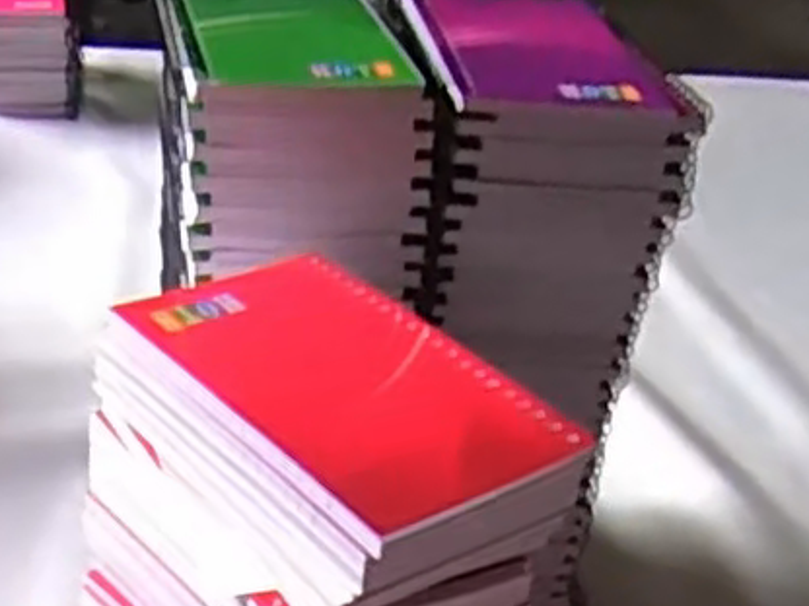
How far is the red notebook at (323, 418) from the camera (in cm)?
36.5
